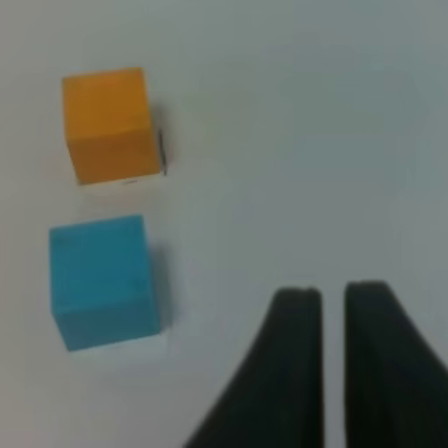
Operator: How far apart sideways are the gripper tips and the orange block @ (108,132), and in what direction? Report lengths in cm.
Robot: Left by 8.5 cm.
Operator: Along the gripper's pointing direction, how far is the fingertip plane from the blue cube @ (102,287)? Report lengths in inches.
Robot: 8.1 in.
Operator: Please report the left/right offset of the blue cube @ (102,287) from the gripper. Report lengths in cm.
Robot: Left by 7.8 cm.
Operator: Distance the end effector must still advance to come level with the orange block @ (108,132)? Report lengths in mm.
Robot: 278 mm.
